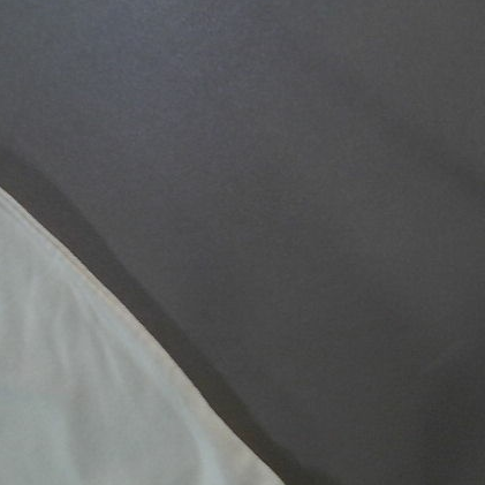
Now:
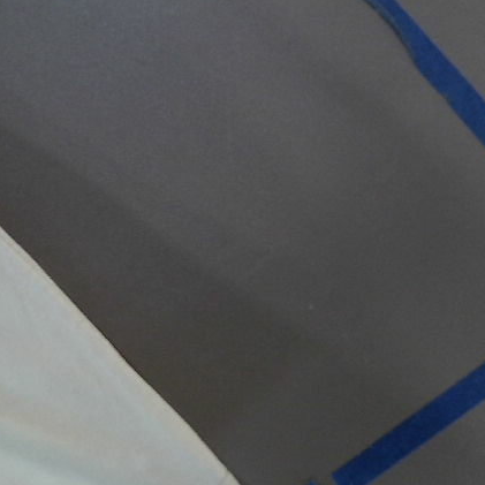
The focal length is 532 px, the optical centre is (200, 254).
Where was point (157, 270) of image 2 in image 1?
[312, 359]
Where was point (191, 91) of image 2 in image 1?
[350, 145]
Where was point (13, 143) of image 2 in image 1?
[133, 207]
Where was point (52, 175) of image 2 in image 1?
[181, 244]
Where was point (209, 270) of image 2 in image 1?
[379, 360]
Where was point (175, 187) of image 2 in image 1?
[333, 258]
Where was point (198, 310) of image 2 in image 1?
[367, 410]
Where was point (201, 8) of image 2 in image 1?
[358, 49]
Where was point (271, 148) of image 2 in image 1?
[453, 211]
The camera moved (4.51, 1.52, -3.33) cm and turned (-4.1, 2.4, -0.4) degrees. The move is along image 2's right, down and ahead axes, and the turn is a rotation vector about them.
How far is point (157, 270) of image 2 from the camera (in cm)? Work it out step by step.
In image 1: (312, 359)
Lens distortion: small
With the camera's turn undone = (312, 359) rotated by (4.1, -2.4, 0.4) degrees = (287, 320)
Shift in x = 287 - 157 = 130 px
Pixels from centre = 287 - 200 = 87 px
Depth = (focal length × move right - pixels from centre × move ahead) / shift = (532 × 4.51 - 87 × (-3.33)) / 130 = (2399.32 - (-289.71)) / 130 = 2689.03 / 130 = 20.7 cm
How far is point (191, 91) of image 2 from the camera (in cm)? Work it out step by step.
In image 1: (350, 145)
Lens distortion: small
With the camera's turn undone = (350, 145) rotated by (4.1, -2.4, 0.4) degrees = (329, 107)
Shift in x = 329 - 191 = 138 px
Pixels from centre = 329 - 200 = 129 px
Depth = (focal length × move right - pixels from centre × move ahead) / shift = (532 × 4.51 - 129 × (-3.33)) / 138 = (2399.32 - (-429.57)) / 138 = 2828.89 / 138 = 20.5 cm
